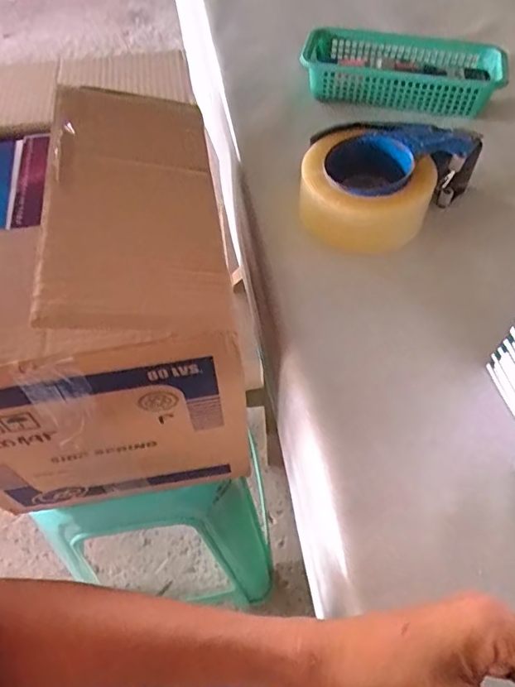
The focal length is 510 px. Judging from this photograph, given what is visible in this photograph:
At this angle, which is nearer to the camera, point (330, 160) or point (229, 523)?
point (330, 160)

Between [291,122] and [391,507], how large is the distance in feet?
1.332

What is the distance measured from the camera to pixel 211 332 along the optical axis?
367 millimetres

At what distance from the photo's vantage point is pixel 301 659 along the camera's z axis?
0.247m

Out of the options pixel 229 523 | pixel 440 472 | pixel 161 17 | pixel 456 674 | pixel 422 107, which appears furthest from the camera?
pixel 161 17

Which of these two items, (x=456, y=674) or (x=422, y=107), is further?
(x=422, y=107)

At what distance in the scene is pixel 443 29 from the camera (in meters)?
0.671

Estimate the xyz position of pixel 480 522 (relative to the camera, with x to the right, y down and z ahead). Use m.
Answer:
(0.144, 0.116, 0.330)

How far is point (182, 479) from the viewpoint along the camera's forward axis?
1.858ft

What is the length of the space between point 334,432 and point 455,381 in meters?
0.104

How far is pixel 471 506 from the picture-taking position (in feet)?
1.099

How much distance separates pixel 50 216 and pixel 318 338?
221mm

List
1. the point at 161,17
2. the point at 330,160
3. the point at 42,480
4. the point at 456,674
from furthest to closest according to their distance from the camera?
1. the point at 161,17
2. the point at 42,480
3. the point at 330,160
4. the point at 456,674

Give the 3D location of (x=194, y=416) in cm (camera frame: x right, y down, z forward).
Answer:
(-5.5, 6.5, 45.0)

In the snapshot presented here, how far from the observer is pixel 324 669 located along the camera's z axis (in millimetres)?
243

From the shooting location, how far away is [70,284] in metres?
0.340

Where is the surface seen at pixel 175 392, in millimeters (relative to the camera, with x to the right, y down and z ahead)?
(-66, 40, 415)

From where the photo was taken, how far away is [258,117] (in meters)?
0.535

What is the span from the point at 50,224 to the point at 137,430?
191 mm

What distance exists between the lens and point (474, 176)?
505mm

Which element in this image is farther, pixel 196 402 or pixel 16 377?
pixel 196 402

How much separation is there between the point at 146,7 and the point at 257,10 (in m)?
1.433

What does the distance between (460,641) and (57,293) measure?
300mm
